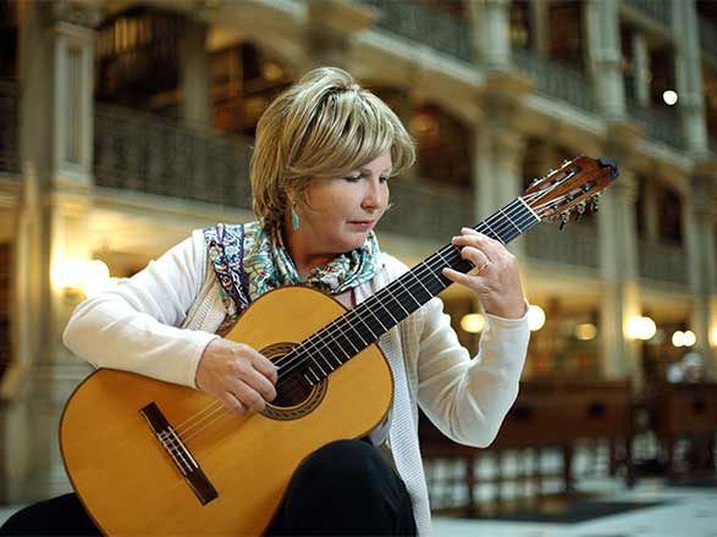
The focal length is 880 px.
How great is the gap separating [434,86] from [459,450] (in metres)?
6.87

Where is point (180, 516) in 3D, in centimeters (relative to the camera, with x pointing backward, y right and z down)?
(-128, -26, 36)

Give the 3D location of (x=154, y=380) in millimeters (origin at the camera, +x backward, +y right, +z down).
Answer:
(-1379, -319, 175)

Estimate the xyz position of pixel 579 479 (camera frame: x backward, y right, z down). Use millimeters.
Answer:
(-8274, 2078, 1980)

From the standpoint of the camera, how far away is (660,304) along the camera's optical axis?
15.3 metres

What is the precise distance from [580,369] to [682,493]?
8.73 metres

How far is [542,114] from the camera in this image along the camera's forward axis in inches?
511

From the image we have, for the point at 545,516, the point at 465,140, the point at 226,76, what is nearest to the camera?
the point at 545,516

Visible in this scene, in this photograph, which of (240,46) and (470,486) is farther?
(240,46)

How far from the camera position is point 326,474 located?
3.75 ft

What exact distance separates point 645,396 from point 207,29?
617 cm

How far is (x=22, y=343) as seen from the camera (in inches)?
278

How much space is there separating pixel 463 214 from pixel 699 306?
11.1 feet

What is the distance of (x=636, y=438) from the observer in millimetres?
8982

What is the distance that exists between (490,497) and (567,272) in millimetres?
7121

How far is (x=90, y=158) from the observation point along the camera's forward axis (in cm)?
753

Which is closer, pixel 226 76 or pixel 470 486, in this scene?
pixel 470 486

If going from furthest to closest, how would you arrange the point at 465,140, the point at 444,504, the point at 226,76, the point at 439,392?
the point at 465,140 > the point at 226,76 > the point at 444,504 > the point at 439,392

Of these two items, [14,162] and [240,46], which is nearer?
[14,162]

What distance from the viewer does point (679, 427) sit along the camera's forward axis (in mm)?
7444

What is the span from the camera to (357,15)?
378 inches

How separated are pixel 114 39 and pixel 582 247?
800 cm

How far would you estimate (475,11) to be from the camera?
12369 mm
